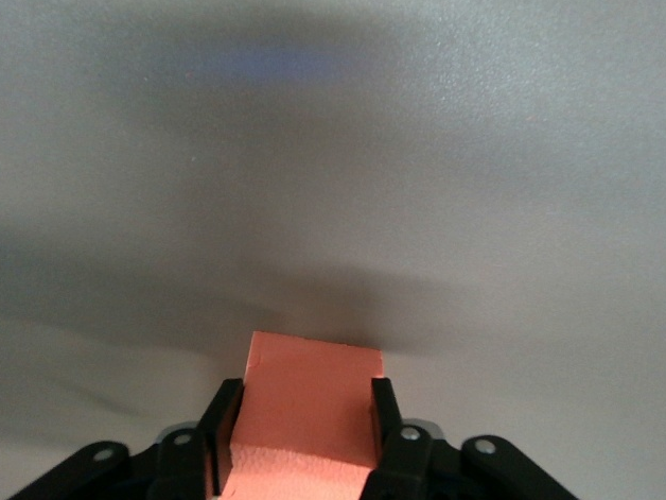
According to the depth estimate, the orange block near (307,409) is 147 millimetres from the camera.
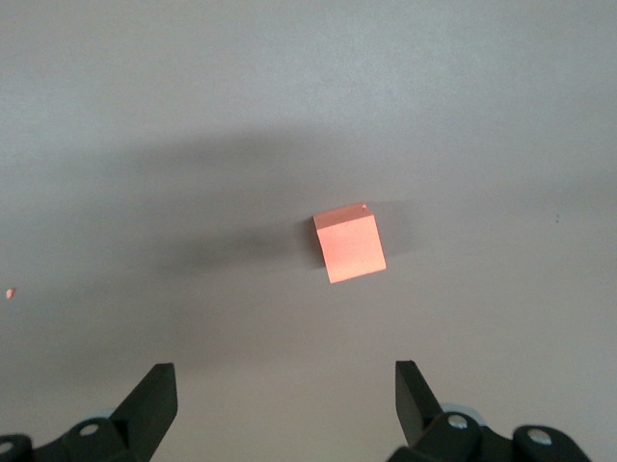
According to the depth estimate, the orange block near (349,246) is 371 millimetres from the camera.
